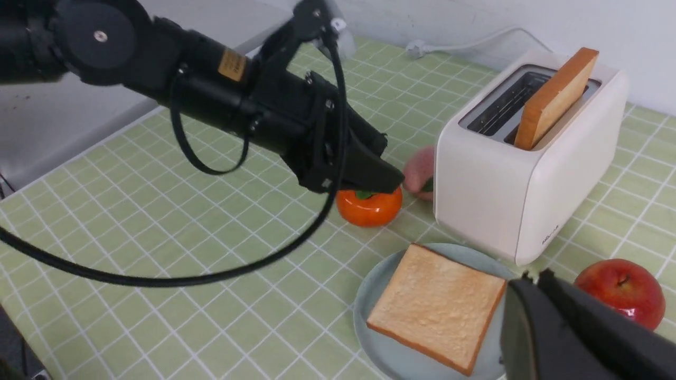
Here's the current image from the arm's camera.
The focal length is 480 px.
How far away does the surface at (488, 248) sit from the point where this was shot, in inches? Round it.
22
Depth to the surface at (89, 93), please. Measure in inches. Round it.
45
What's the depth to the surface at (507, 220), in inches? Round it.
20
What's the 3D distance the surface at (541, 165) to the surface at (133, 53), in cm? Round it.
35
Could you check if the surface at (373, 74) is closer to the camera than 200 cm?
yes
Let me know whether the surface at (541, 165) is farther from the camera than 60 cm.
no
